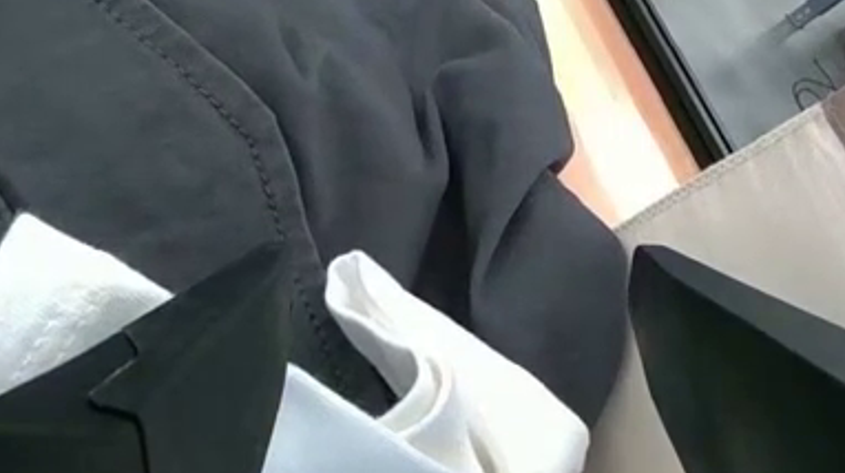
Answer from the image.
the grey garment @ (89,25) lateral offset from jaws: Left 8 cm
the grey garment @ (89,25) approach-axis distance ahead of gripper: 5 cm
